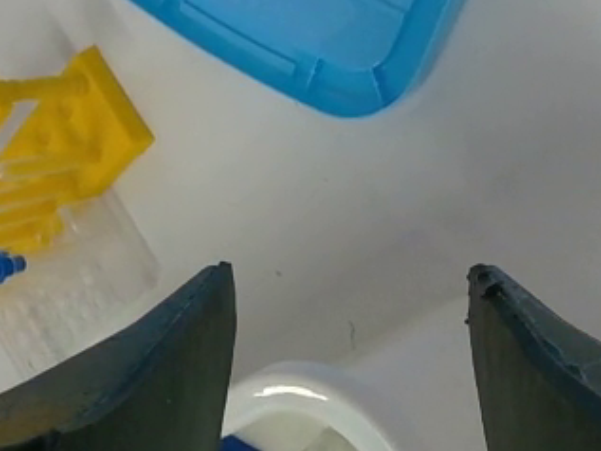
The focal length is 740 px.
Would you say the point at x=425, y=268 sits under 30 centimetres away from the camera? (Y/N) N
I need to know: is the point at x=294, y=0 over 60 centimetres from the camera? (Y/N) N
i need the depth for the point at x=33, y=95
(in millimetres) 458 millimetres or so.
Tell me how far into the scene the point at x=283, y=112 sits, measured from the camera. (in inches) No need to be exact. 17 inches.
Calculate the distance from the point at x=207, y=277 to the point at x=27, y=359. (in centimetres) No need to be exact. It's about 53 centimetres.
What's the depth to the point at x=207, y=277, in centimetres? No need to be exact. Estimated at 14 centimetres.
